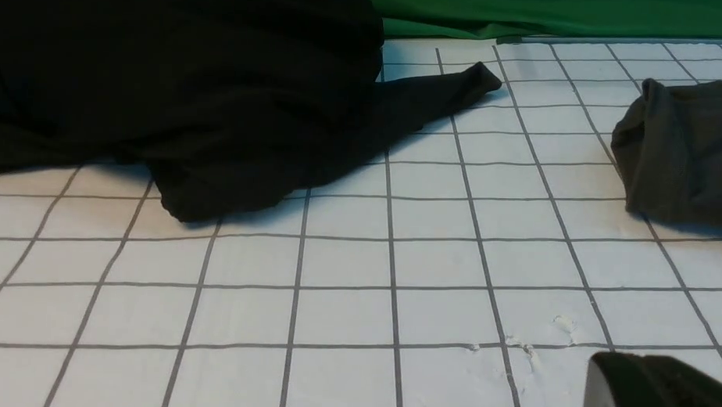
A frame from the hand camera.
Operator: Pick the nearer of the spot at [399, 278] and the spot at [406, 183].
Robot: The spot at [399, 278].
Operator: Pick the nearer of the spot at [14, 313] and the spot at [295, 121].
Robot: The spot at [14, 313].
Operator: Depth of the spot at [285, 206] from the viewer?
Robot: 0.411 m.
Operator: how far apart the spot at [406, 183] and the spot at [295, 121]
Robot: 0.077 m.
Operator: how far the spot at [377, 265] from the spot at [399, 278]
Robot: 0.015 m.
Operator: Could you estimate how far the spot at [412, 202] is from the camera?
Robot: 0.413 m.
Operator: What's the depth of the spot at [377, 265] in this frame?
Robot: 0.364 m.
